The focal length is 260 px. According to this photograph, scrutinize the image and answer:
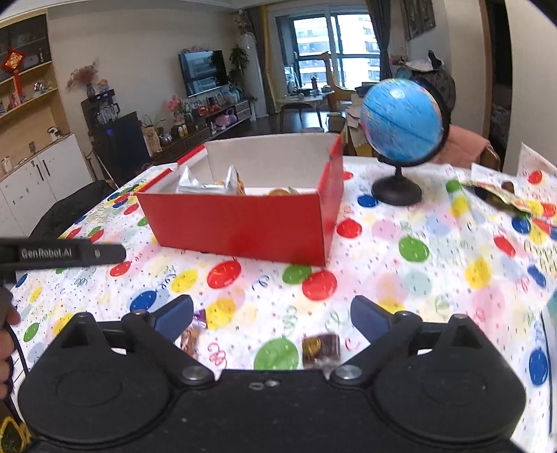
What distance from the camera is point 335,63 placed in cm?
399.1

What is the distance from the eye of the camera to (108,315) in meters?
0.306

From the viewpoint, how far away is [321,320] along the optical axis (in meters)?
0.262

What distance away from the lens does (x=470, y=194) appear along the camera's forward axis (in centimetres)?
39.1

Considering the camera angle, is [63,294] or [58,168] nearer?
[63,294]

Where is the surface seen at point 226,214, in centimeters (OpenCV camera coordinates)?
(-5.8, -2.7, 31.1)

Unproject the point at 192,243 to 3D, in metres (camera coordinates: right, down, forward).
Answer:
(-0.124, 0.010, 0.381)

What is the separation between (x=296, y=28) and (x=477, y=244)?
5.312 meters

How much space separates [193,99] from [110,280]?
378.7 centimetres

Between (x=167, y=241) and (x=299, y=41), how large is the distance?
5.228 meters

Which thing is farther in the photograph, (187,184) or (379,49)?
(379,49)

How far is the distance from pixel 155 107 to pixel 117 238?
9.983 feet

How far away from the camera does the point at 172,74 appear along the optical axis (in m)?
2.853

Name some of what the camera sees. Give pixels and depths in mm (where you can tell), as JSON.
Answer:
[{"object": "black stand", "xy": [397, 191], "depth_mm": 416}, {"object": "brown wrapped candy", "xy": [319, 346], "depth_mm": 213}, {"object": "green-yellow snack wrapper", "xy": [501, 194]}]

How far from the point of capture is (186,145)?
2.995 metres

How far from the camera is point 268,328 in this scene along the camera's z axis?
0.872 feet

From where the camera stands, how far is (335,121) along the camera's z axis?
3233 millimetres
